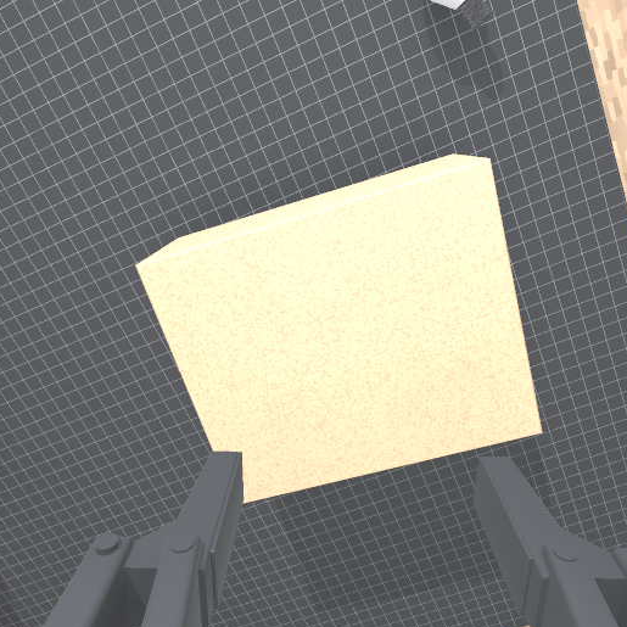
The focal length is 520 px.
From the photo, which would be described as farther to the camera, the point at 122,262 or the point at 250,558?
the point at 250,558

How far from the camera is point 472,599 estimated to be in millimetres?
402

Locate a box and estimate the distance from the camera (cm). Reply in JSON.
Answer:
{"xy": [351, 328], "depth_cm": 25.4}

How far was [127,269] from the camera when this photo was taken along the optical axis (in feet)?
1.072

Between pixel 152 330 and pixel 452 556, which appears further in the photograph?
pixel 452 556

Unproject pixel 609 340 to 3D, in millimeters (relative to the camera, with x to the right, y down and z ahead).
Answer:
(189, 17, 331)

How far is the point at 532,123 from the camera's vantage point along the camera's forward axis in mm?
291

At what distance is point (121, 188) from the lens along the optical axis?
12.23 inches

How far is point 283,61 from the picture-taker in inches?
11.24

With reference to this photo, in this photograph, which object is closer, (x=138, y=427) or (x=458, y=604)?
(x=138, y=427)

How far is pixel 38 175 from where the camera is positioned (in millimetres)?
310

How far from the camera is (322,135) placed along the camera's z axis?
0.975ft

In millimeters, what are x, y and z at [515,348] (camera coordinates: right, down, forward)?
(99, 17, 255)

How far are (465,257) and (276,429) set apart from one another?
13.0cm

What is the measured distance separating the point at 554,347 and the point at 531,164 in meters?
0.117

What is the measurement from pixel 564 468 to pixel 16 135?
413 mm

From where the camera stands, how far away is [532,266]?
1.041 feet

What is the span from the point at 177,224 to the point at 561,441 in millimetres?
293
